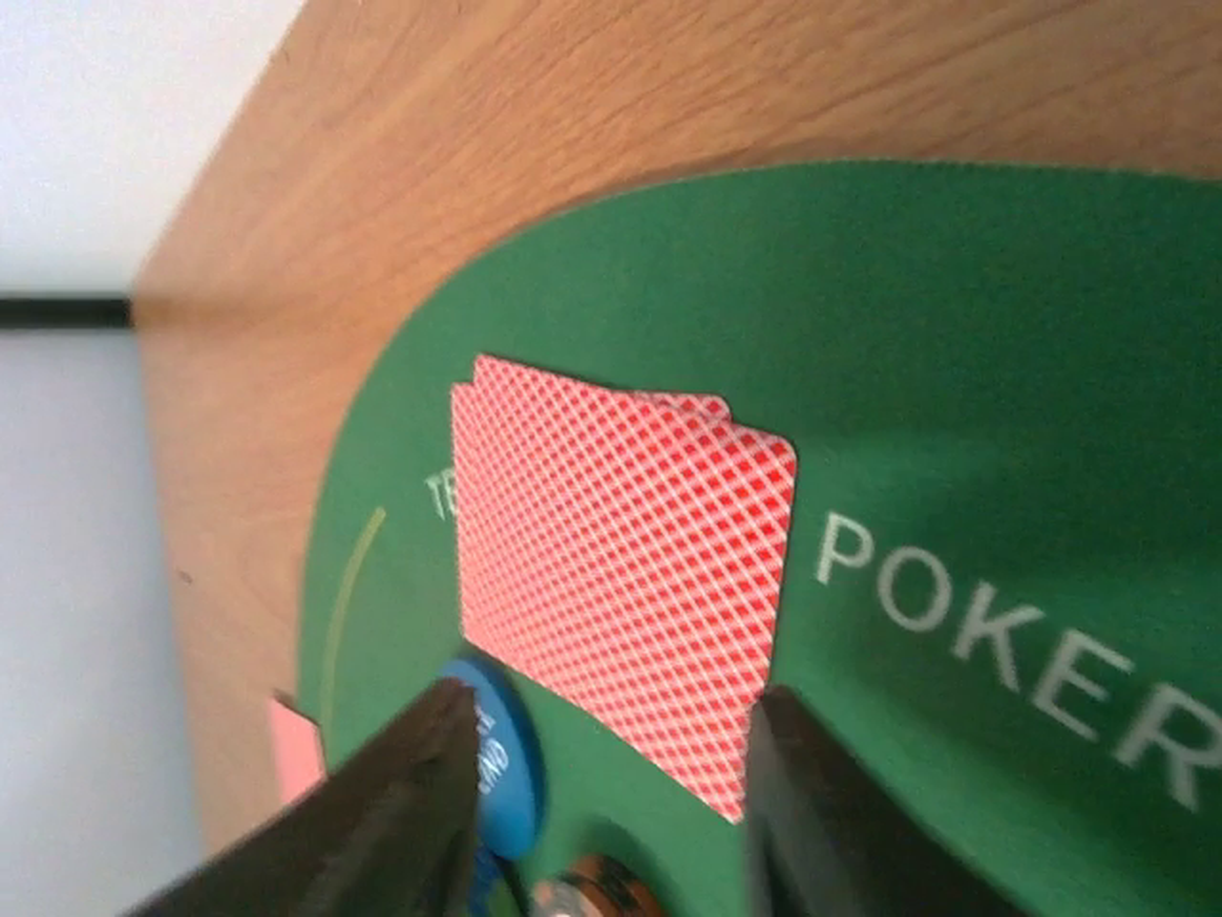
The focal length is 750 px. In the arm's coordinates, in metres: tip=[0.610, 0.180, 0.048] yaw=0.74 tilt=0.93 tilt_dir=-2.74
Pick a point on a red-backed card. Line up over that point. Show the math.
Red-backed card: pixel (625, 516)
Where the gripper would land: (761, 666)
Offset right in the image ≈ -0.031 m
Offset up in the image ≈ 0.016 m
Image right, in the arm's axes = (cos(yaw), sin(yaw)) = (cos(0.74), sin(0.74)) = (0.738, 0.674)
Image up, in the arm's axes = (-sin(yaw), cos(yaw)) = (-0.674, 0.738)
Move = offset right · image right + offset up · image up = -0.031 · (0.738, 0.674) + 0.016 · (-0.674, 0.738) = (-0.034, -0.009) m
Target = tip + move = (0.610, 0.180) + (-0.034, -0.009) = (0.576, 0.171) m
Length of the move = √((-0.034)² + (-0.009)²) = 0.035 m
Already lined up (within 0.02 m)? 0.035 ≥ 0.02, so no
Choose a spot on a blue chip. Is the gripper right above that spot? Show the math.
Blue chip: pixel (510, 774)
Where the gripper would land: (761, 666)
Offset right in the image ≈ -0.069 m
Offset up in the image ≈ -0.052 m
Image right, in the arm's axes = (cos(yaw), sin(yaw)) = (cos(0.74), sin(0.74)) = (0.738, 0.674)
Image up, in the arm's axes = (-sin(yaw), cos(yaw)) = (-0.674, 0.738)
Move = offset right · image right + offset up · image up = -0.069 · (0.738, 0.674) + (-0.052) · (-0.674, 0.738) = (-0.016, -0.085) m
Target = tip + move = (0.610, 0.180) + (-0.016, -0.085) = (0.594, 0.095) m
Length of the move = √((-0.016)² + (-0.085)²) = 0.086 m
Lined up (within 0.02 m)? 0.086 ≥ 0.02, so no
